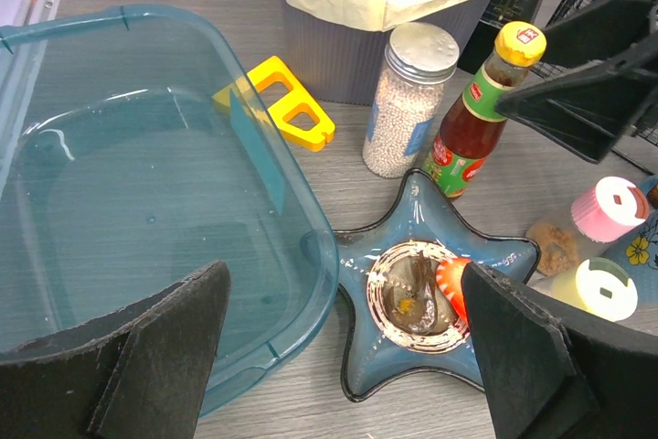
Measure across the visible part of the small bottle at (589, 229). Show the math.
Actual span ≈ 5.1 cm
Edge pixels: (572, 203), (602, 250)
Apparent span = √((602 - 572)² + (250 - 203)²) = 56 px
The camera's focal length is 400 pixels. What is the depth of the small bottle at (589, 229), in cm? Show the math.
Depth = focal length × actual span / apparent span = 400 × 5.1 / 56 = 36.4 cm
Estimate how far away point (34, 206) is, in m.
0.358
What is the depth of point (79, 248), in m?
0.347
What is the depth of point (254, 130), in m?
0.348
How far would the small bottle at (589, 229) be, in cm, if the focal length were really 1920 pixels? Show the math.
Depth = focal length × actual span / apparent span = 1920 × 5.1 / 56 = 174.9 cm
